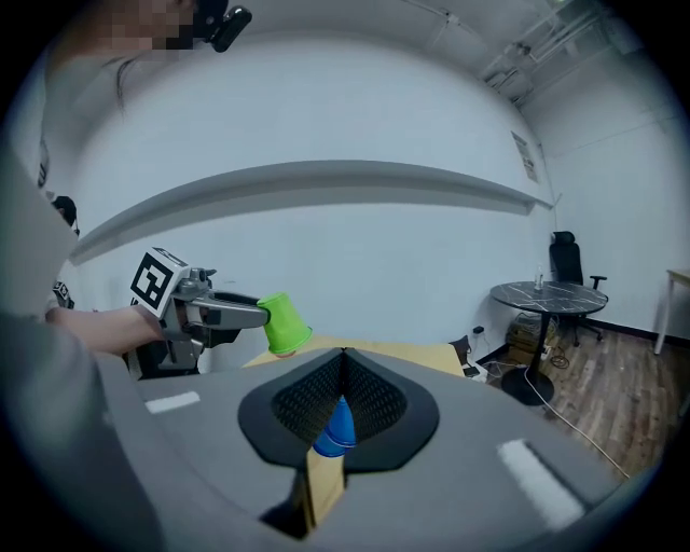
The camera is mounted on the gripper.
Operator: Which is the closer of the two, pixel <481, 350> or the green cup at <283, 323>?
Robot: the green cup at <283, 323>
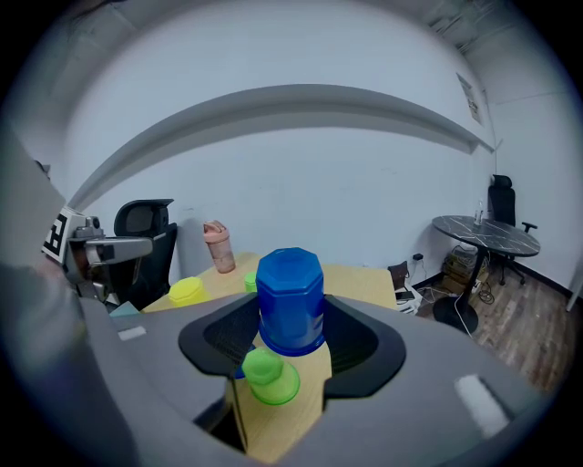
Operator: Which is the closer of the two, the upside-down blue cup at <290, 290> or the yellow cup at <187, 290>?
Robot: the upside-down blue cup
